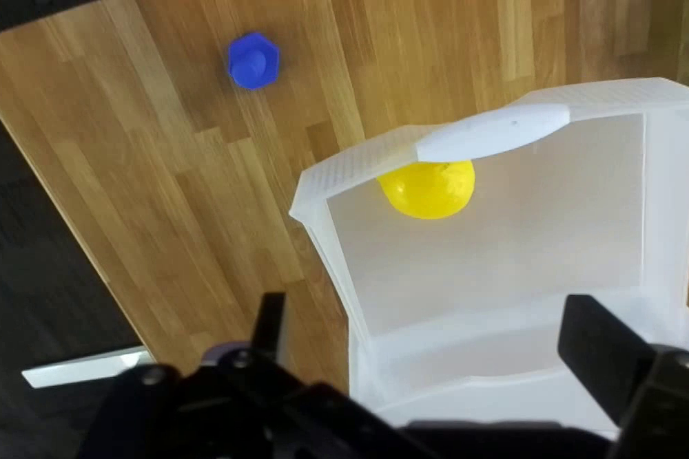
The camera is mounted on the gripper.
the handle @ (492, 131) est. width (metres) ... 0.024
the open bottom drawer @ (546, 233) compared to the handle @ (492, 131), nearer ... handle
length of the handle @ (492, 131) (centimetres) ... 8.6
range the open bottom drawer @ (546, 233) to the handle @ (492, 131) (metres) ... 0.146
